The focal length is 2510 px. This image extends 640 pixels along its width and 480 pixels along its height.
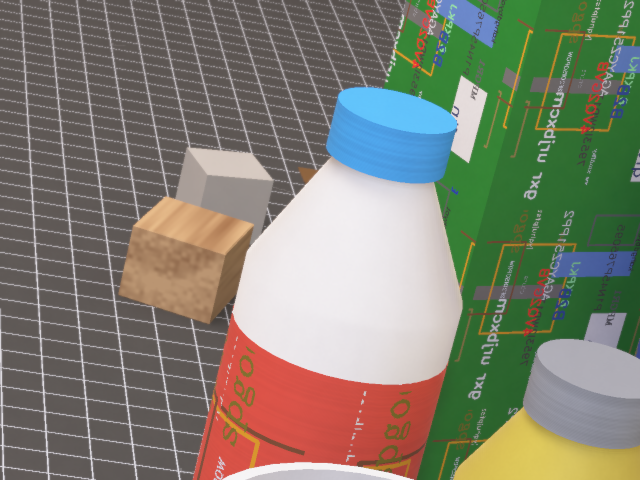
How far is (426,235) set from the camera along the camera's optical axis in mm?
614

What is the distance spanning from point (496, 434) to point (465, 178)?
14.5 cm

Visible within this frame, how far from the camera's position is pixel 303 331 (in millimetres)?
609

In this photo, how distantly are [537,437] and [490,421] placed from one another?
174 mm

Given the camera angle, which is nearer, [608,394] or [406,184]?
[608,394]

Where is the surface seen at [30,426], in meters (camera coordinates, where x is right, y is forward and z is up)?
(-0.086, 0.750, -0.056)

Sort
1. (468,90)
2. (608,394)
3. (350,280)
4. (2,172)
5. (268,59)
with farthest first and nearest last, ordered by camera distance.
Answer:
(268,59) → (2,172) → (468,90) → (350,280) → (608,394)

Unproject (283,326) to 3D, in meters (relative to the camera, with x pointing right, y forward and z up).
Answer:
(-0.009, 0.611, -0.021)

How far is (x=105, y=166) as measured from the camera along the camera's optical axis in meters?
0.967

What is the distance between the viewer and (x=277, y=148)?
1032 mm

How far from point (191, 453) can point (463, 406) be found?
3.31 inches

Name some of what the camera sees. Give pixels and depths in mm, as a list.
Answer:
- bottle [344, 305]: 605 mm

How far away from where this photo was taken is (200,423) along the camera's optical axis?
778mm

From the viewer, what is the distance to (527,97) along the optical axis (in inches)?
27.68

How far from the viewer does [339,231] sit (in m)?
0.608

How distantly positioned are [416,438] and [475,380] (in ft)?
0.369

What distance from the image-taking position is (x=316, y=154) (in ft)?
3.400

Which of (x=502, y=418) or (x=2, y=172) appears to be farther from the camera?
(x=2, y=172)
